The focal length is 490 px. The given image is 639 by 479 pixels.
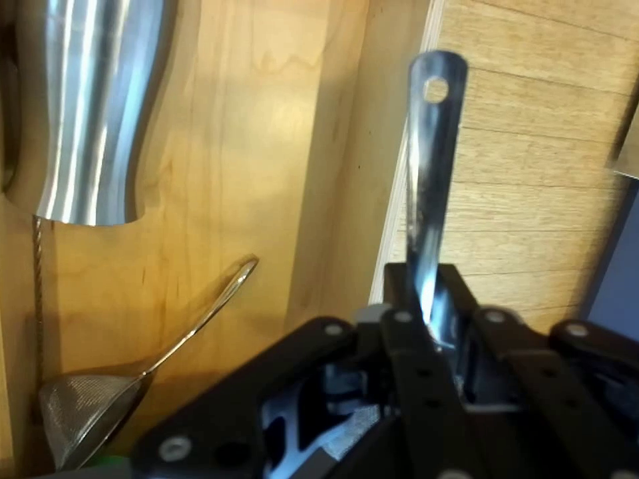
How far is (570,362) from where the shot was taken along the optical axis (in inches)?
4.46

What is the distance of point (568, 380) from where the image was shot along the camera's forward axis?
0.306ft

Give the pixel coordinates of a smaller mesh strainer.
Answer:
[93,406]

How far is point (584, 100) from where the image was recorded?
129.3cm

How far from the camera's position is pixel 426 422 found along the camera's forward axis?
0.081 metres

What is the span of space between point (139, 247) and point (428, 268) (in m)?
0.296

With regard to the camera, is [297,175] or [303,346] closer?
[303,346]

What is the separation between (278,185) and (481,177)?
3.234ft

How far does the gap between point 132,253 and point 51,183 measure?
111 millimetres

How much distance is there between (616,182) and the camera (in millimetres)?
1467

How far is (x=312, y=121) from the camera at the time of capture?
0.402m

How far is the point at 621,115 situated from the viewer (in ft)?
4.476

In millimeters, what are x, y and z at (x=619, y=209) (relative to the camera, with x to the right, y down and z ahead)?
(944, -96, 1519)

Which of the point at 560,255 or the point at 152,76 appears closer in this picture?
the point at 152,76

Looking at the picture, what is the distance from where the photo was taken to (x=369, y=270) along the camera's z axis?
1.267ft

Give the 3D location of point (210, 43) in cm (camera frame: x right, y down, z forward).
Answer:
(-7.8, -14.0, 35.2)

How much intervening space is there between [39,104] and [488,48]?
3.540ft

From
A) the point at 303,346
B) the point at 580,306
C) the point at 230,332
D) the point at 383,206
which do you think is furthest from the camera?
the point at 580,306
